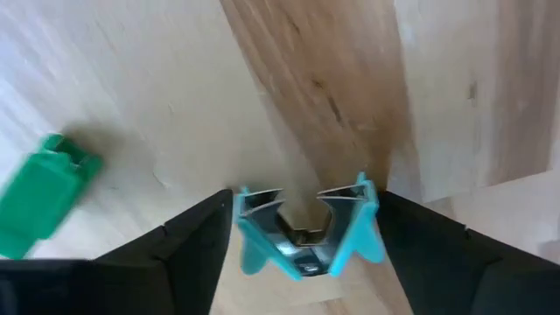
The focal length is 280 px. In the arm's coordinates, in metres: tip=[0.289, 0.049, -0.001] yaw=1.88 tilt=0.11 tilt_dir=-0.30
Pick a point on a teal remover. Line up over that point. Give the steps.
Teal remover: pixel (305, 235)
Spot straight below the gripper: (308, 205)
Gap right in the picture ≈ -0.001 m
Gap up in the picture ≈ -0.007 m
Picture right, in the arm's axes = (cos(yaw), sin(yaw)) = (cos(1.88), sin(1.88)) = (-0.304, 0.953)
Picture up, in the arm's axes = (-sin(yaw), cos(yaw)) = (-0.953, -0.304)
Move = gap right × picture right + gap up × picture up = -0.001 × (-0.304, 0.953) + (-0.007) × (-0.953, -0.304) = (0.007, 0.001) m
Target = tip + move = (0.289, 0.049) + (0.007, 0.001) = (0.296, 0.050) m
Distance to move = √(0.007² + 0.001²) = 0.007 m
Lined up already (within 0.02 m)? 0.007 < 0.02, so yes
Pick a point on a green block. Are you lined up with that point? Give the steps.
Green block: pixel (39, 194)
Spot straight below the gripper: (308, 205)
Gap right in the picture ≈ -0.086 m
Gap up in the picture ≈ 0.017 m
Picture right, in the arm's axes = (cos(yaw), sin(yaw)) = (cos(1.88), sin(1.88)) = (-0.304, 0.953)
Picture up, in the arm's axes = (-sin(yaw), cos(yaw)) = (-0.953, -0.304)
Move = gap right × picture right + gap up × picture up = -0.086 × (-0.304, 0.953) + 0.017 × (-0.953, -0.304) = (0.010, -0.087) m
Target = tip + move = (0.289, 0.049) + (0.010, -0.087) = (0.299, -0.038) m
Distance to move = √(0.010² + (-0.087)²) = 0.088 m
Lined up (within 0.02 m)? 0.088 ≥ 0.02, so no
